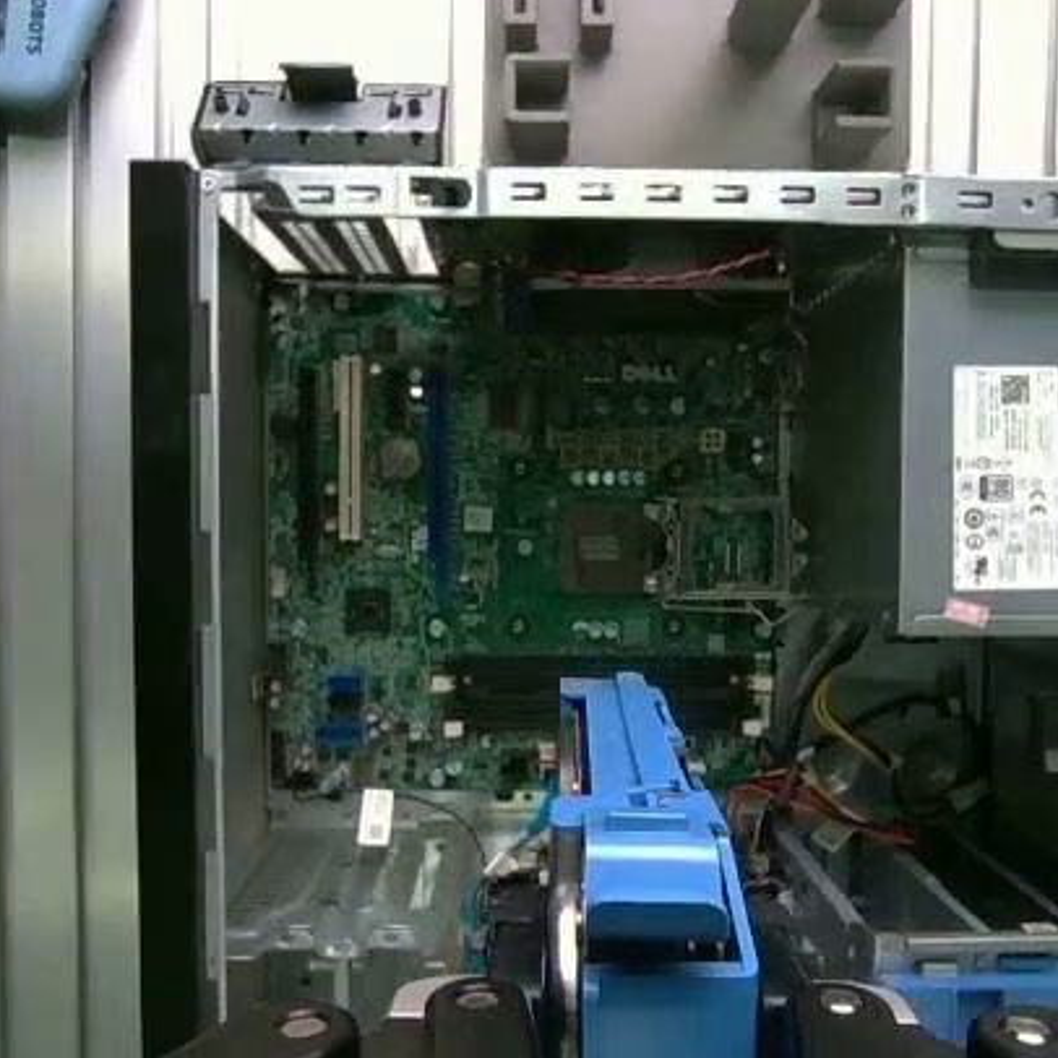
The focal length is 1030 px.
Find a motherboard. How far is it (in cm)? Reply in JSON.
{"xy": [517, 501], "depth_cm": 49.1}
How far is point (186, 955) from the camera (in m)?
0.339
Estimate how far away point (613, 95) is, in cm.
49.5
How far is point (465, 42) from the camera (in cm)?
49.9
